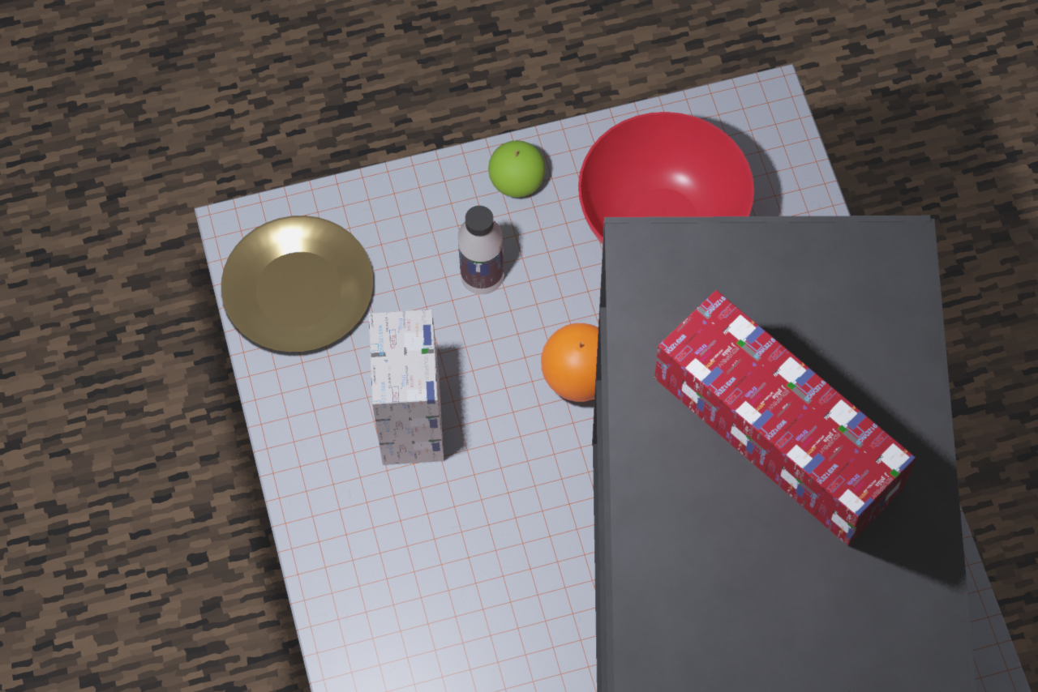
Seen from the camera, the plate at (297, 284) lies at a depth of 2.5m.
The Euclidean distance from the box at (405, 386) to the point at (456, 5) measures 1.3m.
The estimated distance from the point at (598, 649) to the plate at (297, 284) is 0.5m.
